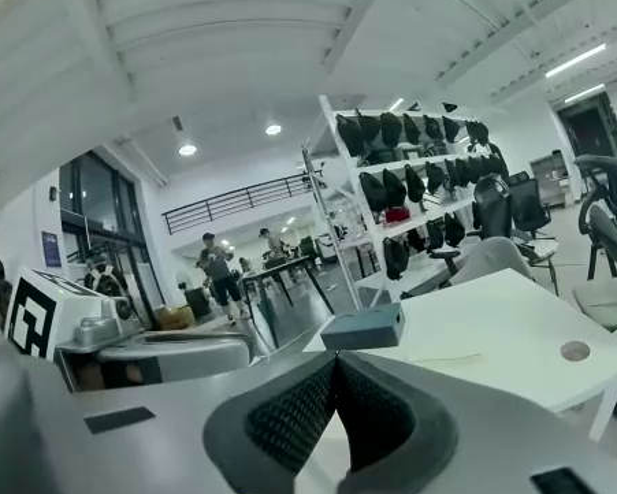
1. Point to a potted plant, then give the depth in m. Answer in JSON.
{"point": null, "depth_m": null}
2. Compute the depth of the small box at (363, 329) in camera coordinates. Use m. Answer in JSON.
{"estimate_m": 0.55}
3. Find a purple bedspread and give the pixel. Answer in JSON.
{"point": null}
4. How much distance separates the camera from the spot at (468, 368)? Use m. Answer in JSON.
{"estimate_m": 0.31}
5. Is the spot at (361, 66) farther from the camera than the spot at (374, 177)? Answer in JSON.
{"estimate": true}
